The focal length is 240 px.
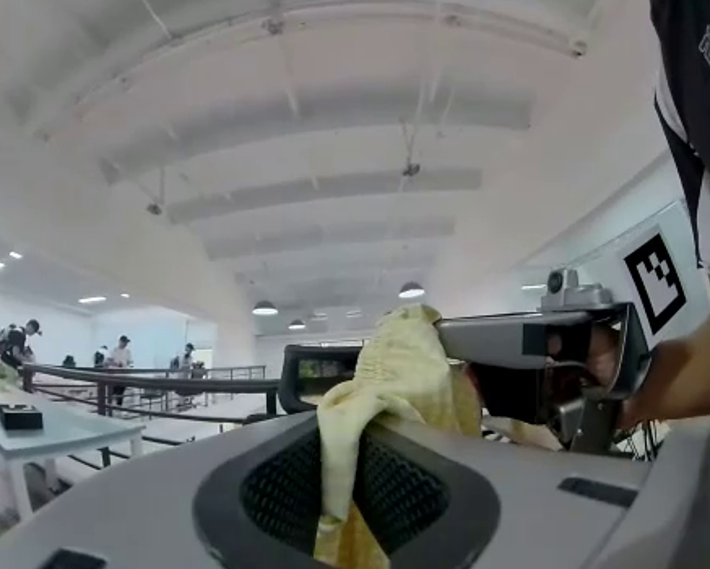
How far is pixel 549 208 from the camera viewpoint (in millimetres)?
2777

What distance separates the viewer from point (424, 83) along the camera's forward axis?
2.239 meters

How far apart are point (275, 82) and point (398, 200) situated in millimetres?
2861

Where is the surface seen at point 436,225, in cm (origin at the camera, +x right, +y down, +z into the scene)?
(181.0, -131.3, 529.4)

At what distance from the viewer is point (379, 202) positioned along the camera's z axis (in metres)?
4.396

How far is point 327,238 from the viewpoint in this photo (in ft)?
16.923

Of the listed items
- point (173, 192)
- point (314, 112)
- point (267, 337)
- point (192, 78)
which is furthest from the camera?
point (267, 337)

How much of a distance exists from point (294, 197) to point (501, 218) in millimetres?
3502

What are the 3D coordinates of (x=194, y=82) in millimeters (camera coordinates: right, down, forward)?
(-1602, -2109, 1791)

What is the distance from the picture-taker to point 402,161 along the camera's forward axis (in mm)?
3477

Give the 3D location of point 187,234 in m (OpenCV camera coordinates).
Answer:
(-3.490, -1.062, 4.436)

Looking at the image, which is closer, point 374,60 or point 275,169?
point 374,60

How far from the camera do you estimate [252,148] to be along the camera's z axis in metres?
2.876

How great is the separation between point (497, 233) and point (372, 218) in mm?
2365

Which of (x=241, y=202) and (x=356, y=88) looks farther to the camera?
(x=241, y=202)

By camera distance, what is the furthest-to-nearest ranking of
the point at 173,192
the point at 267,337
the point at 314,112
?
the point at 267,337 → the point at 173,192 → the point at 314,112

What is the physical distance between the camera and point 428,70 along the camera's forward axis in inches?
82.75

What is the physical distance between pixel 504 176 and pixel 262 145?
364.7 cm

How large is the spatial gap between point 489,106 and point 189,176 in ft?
13.858

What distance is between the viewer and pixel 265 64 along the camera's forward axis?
6.064 ft

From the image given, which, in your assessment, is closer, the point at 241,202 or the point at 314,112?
the point at 314,112

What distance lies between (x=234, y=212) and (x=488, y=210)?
4.553m

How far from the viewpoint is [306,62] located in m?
1.922
